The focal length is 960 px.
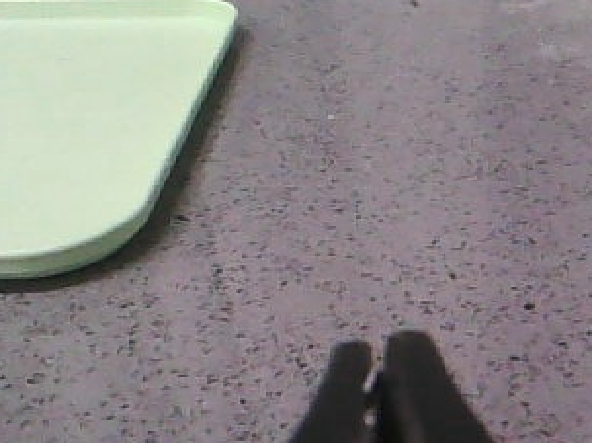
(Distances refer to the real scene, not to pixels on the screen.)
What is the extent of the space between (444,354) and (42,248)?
12.4 centimetres

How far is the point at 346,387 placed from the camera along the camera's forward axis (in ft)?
0.33

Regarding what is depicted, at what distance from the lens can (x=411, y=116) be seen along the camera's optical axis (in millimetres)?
398

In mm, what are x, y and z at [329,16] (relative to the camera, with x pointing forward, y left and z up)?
(525, -18, 113)

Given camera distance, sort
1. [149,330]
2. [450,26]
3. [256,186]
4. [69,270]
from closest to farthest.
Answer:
[149,330] → [69,270] → [256,186] → [450,26]

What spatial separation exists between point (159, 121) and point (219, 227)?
0.09m

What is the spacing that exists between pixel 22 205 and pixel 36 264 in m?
0.06

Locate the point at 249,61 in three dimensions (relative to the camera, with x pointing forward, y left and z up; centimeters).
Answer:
(46.9, 2.3, 7.8)

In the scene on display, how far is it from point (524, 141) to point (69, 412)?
0.20 m

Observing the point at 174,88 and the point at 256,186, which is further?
the point at 174,88

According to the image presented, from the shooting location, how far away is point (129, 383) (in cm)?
26.0

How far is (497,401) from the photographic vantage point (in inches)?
9.53

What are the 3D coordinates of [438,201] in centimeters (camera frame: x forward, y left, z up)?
(33.3, -5.0, 0.7)

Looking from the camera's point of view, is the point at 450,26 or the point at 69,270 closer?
the point at 69,270

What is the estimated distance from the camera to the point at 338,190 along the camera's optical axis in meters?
0.34

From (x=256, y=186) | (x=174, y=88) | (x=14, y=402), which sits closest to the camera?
(x=14, y=402)

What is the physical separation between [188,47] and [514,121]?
17.8cm

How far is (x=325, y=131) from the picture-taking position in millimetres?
390

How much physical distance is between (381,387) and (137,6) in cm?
45.4

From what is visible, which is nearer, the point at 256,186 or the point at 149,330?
the point at 149,330

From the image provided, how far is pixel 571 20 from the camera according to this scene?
495mm

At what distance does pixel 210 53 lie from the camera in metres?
0.47

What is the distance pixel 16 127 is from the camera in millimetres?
407
